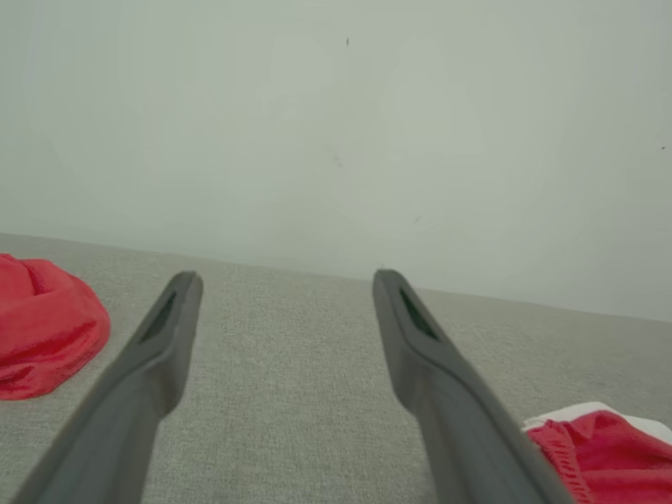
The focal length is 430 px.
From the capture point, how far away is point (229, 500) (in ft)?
0.680

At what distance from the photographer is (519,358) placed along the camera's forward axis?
398 millimetres

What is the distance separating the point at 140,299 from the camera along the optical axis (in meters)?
0.330

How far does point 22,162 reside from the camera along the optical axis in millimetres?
568

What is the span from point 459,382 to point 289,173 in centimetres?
60.4

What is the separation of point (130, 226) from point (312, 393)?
0.490 meters

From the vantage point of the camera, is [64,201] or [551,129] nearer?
[64,201]

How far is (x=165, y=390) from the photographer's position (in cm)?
7.8

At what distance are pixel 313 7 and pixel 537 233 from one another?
1.723 ft

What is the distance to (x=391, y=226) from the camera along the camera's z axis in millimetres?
732

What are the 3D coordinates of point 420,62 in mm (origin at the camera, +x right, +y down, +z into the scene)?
(119, -269, 621)

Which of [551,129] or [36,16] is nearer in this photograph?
[36,16]

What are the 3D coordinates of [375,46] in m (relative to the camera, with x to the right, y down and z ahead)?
(0.054, -0.286, 0.598)

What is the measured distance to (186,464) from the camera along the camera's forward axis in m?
0.216

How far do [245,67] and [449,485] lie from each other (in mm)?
600

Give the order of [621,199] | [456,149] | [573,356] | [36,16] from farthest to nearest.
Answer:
[621,199] > [456,149] > [36,16] > [573,356]

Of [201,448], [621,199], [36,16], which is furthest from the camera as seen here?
[621,199]

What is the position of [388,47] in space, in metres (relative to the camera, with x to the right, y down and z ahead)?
(0.072, -0.285, 0.603)

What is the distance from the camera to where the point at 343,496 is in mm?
227

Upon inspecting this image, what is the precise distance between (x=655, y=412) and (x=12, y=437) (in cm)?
44.7

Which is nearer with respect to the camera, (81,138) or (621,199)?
(81,138)

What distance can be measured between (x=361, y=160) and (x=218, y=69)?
250mm

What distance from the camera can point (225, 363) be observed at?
0.943 feet
